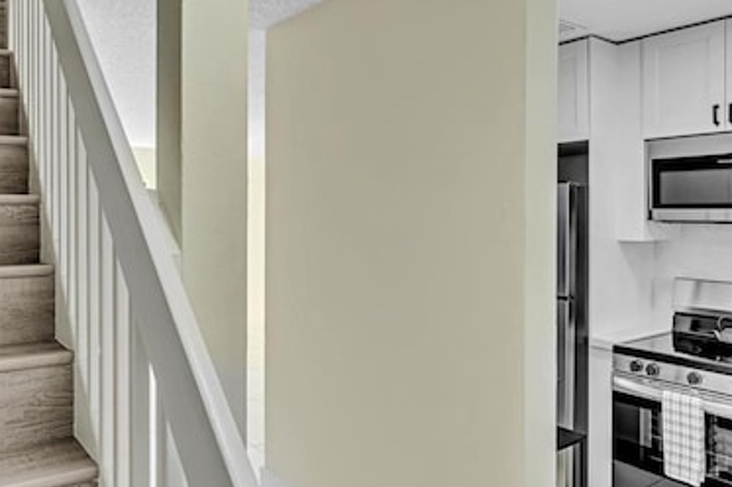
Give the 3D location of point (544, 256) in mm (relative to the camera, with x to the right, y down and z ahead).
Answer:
(573, 40, 2166)

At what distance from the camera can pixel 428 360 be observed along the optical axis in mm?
2518

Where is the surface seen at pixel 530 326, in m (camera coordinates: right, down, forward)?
(0.52, 0.26, 2.15)

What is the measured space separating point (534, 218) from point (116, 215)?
4.66 ft

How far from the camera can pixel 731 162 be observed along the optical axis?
3.04 meters

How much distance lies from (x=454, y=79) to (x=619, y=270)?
1661mm

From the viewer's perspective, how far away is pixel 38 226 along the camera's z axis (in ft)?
6.01

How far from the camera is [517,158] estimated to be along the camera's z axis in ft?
7.02

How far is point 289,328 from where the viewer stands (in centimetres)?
332

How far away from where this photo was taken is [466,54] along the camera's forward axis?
90.7 inches

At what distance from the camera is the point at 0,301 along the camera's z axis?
162cm

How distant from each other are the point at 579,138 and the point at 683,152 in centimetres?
48

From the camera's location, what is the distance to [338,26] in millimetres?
2915

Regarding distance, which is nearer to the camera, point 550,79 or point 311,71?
point 550,79

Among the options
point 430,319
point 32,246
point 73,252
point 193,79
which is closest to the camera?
point 193,79

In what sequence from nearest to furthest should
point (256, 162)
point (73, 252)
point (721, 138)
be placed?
point (73, 252)
point (721, 138)
point (256, 162)

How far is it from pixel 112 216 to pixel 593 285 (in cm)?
278

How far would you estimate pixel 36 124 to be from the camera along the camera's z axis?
6.13 feet

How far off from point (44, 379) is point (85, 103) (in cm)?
65

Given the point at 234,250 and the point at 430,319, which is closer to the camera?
the point at 234,250

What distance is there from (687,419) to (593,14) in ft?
6.02

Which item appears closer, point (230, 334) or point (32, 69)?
point (230, 334)

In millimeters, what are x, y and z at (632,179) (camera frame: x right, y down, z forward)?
(1353, -326, 3415)
